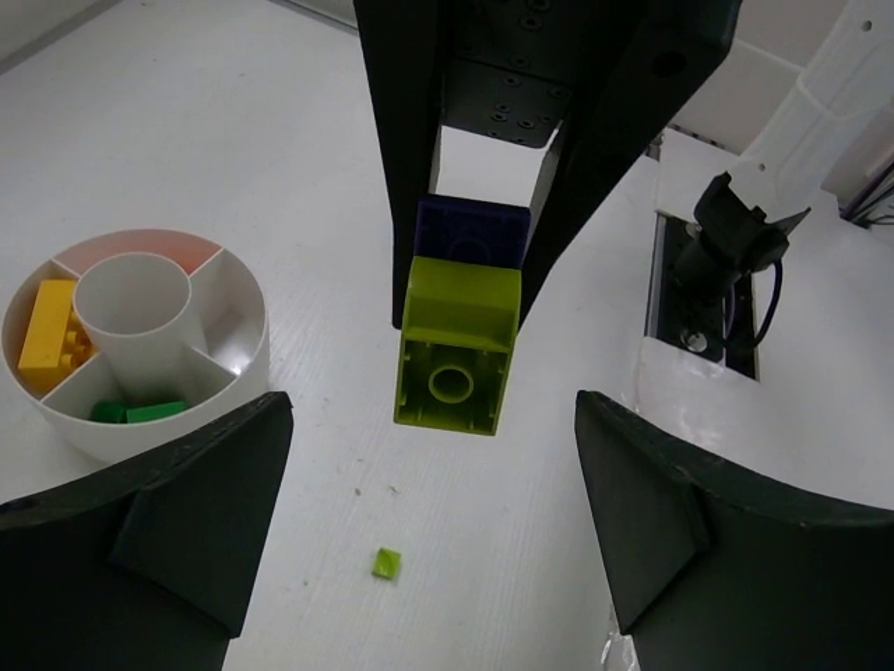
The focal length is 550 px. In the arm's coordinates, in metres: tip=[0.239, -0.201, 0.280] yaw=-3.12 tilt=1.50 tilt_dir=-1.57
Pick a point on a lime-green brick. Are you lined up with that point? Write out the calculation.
Lime-green brick: at (461, 308)
Going straight down, the gripper lands at: (420, 425)
Offset right in the image ≈ 0.004 m
Offset up in the image ≈ 0.019 m
Image right, in the arm's axes = (cos(yaw), sin(yaw)) = (cos(-3.12), sin(-3.12)) = (-1.000, -0.022)
Image up, in the arm's axes = (-sin(yaw), cos(yaw)) = (0.022, -1.000)
Move = offset right * image right + offset up * image up = 0.004 * (-1.000, -0.022) + 0.019 * (0.022, -1.000) = (-0.004, -0.019) m
New position = tip + move = (0.239, -0.201) + (-0.004, -0.019) = (0.235, -0.220) m
Length of the move = sqrt((-0.004)^2 + (-0.019)^2) = 0.019 m
Lined up (within 0.02 m)? 0.019 < 0.02, so yes
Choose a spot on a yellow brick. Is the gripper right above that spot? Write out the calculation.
Yellow brick: at (57, 345)
Going straight down, the gripper lands at: (420, 425)
Offset right in the image ≈ -0.191 m
Offset up in the image ≈ 0.108 m
Image right, in the arm's axes = (cos(yaw), sin(yaw)) = (cos(-3.12), sin(-3.12)) = (-1.000, -0.022)
Image up, in the arm's axes = (-sin(yaw), cos(yaw)) = (0.022, -1.000)
Move = offset right * image right + offset up * image up = -0.191 * (-1.000, -0.022) + 0.108 * (0.022, -1.000) = (0.193, -0.104) m
New position = tip + move = (0.239, -0.201) + (0.193, -0.104) = (0.432, -0.305) m
Length of the move = sqrt(0.193^2 + (-0.104)^2) = 0.219 m
Lined up (within 0.02 m)? 0.219 >= 0.02, so no
